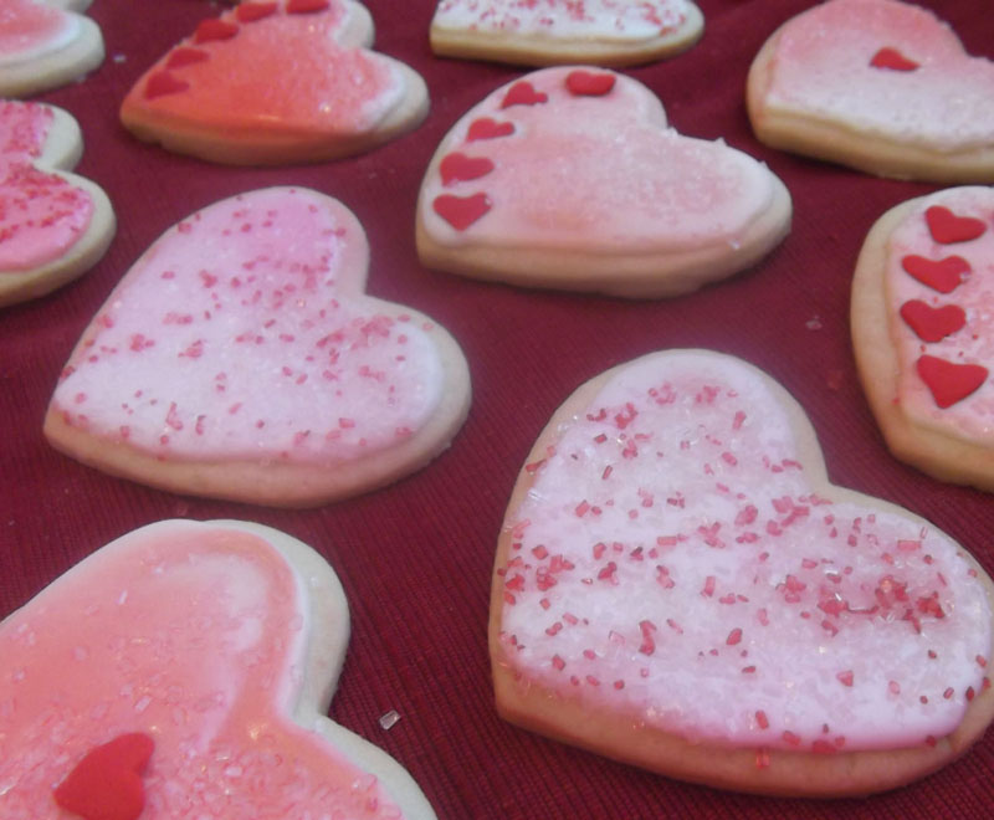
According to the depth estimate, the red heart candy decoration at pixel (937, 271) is 25.0 cm from the camera.
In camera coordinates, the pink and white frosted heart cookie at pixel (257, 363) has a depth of 25.1 cm.
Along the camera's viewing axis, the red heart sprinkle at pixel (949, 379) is 23.6 cm out.
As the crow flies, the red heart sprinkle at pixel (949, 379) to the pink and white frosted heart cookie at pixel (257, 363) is 11.2 cm.
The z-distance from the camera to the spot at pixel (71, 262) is 27.9 cm.
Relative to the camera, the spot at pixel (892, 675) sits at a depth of 20.7 cm.
